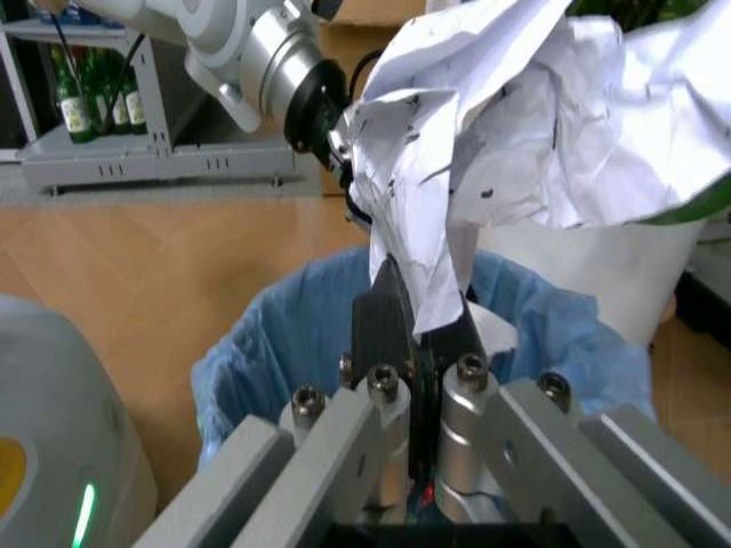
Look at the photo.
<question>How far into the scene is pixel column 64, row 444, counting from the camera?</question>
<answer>Depth: 11.8 in.</answer>
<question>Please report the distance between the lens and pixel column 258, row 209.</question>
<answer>Approximately 43.9 in.</answer>
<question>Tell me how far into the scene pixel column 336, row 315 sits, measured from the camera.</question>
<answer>Somewhere near 12.3 in.</answer>
